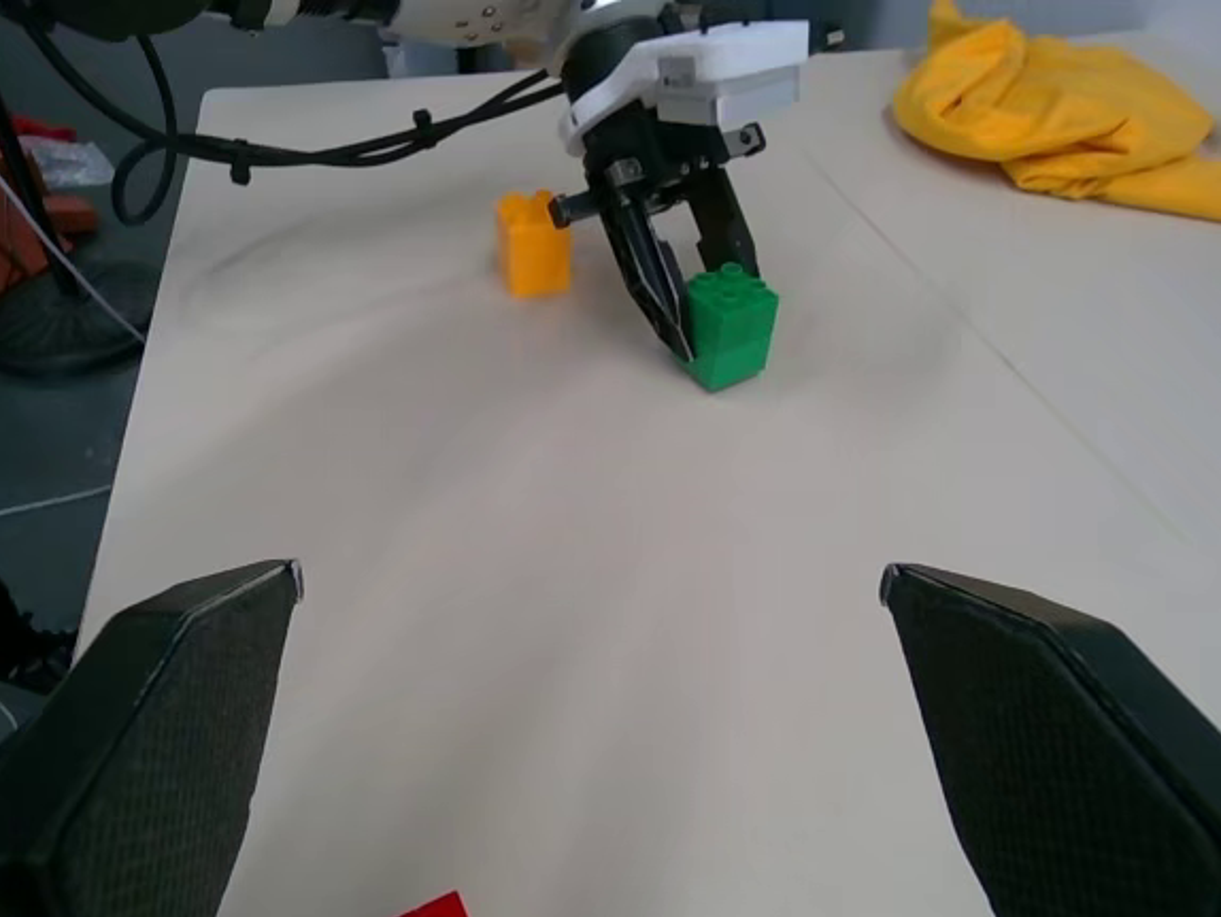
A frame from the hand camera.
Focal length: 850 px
how wide is the orange-yellow cube at pixel (532, 245), more than 1.5 centimeters? Yes or no?
yes
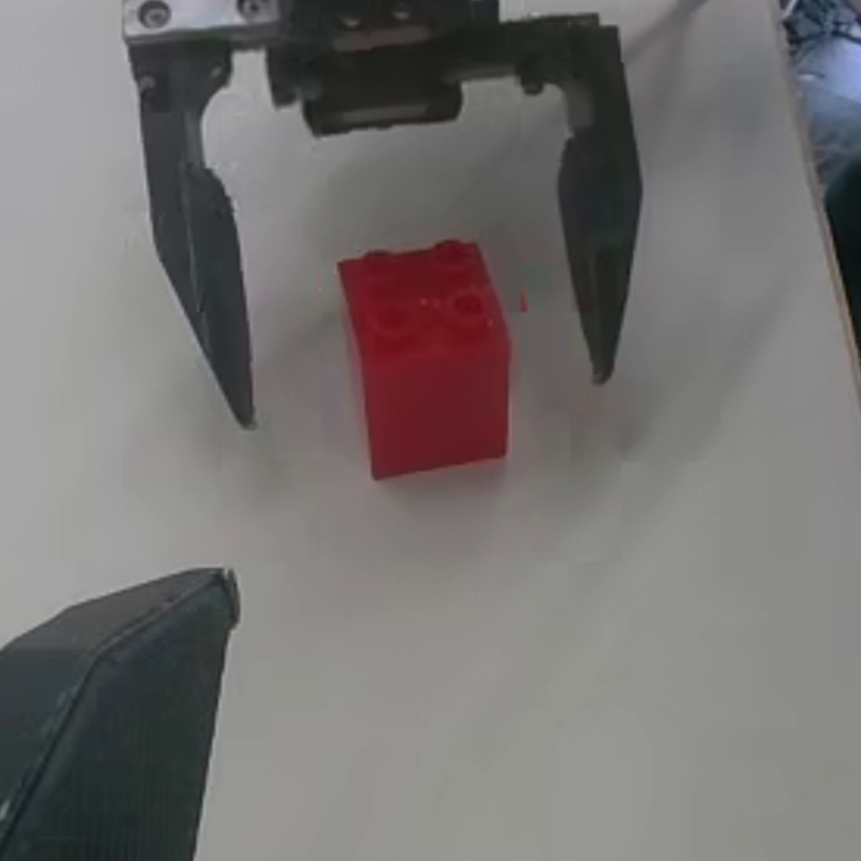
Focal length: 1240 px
how wide is the red cube at pixel (428, 325), more than 1 centimeter? Yes or no?
yes
